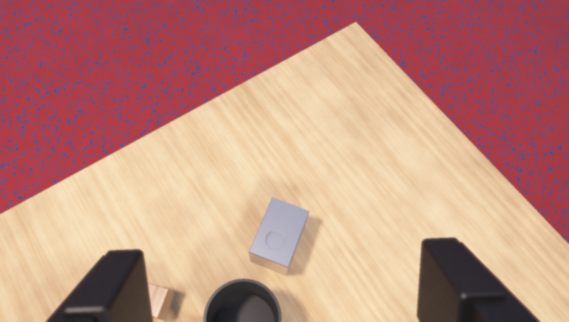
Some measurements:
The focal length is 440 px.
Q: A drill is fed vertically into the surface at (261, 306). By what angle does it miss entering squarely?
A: 0 deg.
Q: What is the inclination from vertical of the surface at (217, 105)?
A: 90 deg.
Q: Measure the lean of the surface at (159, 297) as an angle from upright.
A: 90 deg.
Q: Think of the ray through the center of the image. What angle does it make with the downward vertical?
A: 25 deg.
